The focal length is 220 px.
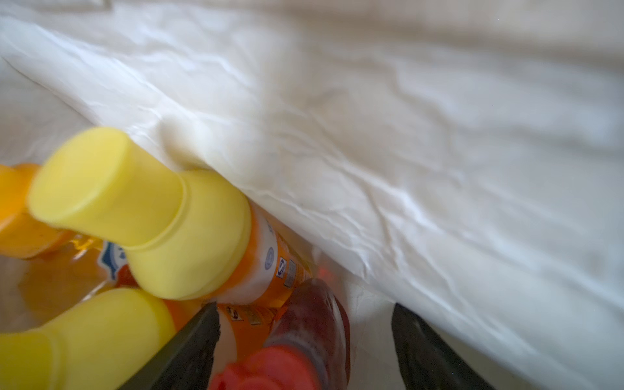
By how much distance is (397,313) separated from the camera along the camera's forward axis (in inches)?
3.56

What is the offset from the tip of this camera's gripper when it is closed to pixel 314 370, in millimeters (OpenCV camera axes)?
(3, 8, -19)

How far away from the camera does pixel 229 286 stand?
0.098 meters

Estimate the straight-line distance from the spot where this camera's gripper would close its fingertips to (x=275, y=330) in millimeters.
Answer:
15

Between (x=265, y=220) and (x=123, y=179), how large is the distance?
7.3cm

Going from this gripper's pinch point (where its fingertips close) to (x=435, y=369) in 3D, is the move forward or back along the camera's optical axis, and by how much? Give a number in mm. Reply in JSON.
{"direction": "back", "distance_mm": 30}

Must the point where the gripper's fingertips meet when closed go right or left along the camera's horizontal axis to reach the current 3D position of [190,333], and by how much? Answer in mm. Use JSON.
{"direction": "left", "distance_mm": 40}

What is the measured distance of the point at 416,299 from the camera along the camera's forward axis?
0.064m

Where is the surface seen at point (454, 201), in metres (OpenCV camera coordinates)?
(0.027, 0.002, 0.040)

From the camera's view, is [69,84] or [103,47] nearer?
[103,47]

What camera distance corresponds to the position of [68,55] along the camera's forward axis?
0.267 ft

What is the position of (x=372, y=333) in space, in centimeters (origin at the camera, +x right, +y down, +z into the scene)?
(7.0, 13.8, 22.6)

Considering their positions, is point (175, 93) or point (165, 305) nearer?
point (175, 93)

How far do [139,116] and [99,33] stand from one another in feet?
0.105

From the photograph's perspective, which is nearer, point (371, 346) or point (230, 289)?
point (230, 289)

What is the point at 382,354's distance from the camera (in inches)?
8.54

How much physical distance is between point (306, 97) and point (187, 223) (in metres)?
0.060

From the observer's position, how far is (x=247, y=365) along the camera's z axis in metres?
0.071

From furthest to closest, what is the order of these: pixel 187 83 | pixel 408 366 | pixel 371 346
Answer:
pixel 371 346
pixel 408 366
pixel 187 83

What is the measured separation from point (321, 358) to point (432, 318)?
4.5cm

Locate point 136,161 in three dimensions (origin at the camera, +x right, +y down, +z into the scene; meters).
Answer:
(-0.046, -0.007, 0.060)

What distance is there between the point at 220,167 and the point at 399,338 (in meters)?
0.095

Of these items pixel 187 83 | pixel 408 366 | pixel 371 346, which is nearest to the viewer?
pixel 187 83

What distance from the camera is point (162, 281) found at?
7.9 cm

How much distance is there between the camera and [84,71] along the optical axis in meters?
0.085

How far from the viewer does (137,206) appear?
2.43 inches

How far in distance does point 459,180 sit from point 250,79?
46 mm
